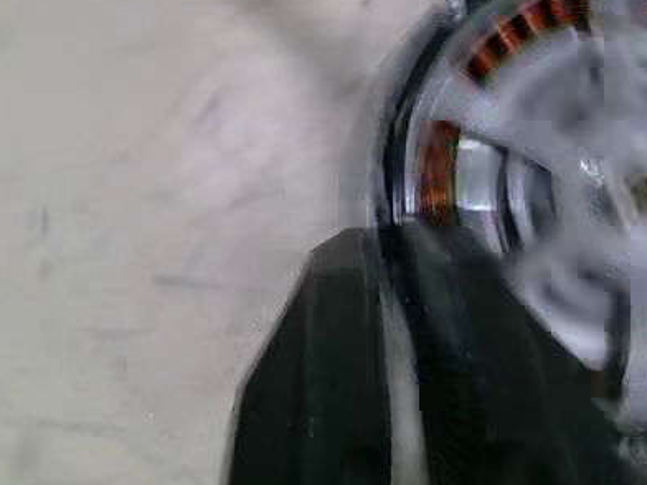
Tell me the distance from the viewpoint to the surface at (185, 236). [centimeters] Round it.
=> That's 13 cm.
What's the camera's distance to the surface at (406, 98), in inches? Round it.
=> Maybe 5 in.
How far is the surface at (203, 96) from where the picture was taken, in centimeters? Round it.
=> It's about 13 cm away.
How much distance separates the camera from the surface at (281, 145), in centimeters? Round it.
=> I'd say 13 cm.
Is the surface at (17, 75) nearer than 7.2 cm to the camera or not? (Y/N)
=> N
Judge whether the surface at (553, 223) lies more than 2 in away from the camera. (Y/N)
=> Y
